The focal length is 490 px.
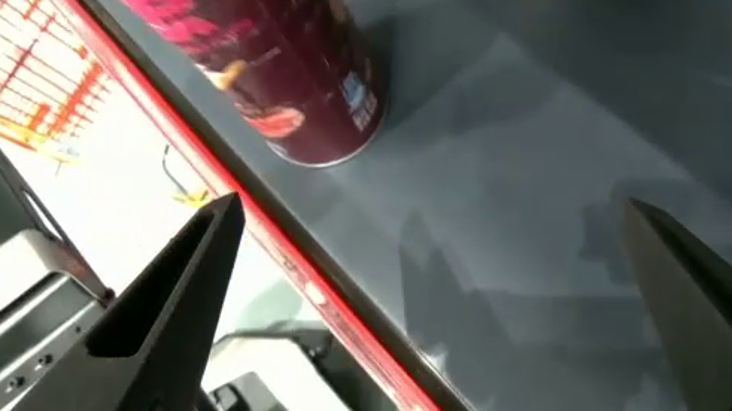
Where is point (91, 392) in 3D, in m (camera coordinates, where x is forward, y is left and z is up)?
(0.071, 0.039, -0.027)

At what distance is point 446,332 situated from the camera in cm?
21.5

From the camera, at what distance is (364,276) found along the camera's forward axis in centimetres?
23.2

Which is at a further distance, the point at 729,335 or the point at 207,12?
the point at 207,12

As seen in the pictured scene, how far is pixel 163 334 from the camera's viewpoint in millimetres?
82

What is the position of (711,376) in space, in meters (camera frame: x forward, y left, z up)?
(0.082, -0.062, -0.031)

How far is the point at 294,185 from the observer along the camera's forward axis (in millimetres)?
254

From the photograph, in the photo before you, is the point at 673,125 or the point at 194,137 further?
the point at 194,137

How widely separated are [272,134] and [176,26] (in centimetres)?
8.1

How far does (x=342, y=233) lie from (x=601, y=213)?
12.1 centimetres

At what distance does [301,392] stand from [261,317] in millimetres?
224

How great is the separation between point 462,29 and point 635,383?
0.188 meters

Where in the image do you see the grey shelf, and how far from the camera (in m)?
[550,136], 0.227 m

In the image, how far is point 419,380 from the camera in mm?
213

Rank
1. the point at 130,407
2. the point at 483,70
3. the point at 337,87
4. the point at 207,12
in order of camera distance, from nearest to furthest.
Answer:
the point at 130,407, the point at 207,12, the point at 337,87, the point at 483,70

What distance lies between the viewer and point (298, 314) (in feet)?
3.607

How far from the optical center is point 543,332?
20.5cm

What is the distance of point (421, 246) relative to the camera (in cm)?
22.9
